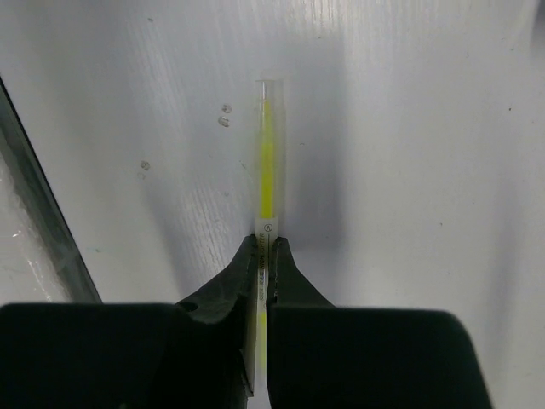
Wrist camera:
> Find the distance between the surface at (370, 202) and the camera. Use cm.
14.3 cm
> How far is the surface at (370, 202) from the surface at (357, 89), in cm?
4.7 cm
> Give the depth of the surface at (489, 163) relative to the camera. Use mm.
135 mm
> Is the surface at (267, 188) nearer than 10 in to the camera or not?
yes
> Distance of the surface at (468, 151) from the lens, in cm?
13.3 cm
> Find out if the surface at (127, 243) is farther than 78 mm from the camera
yes
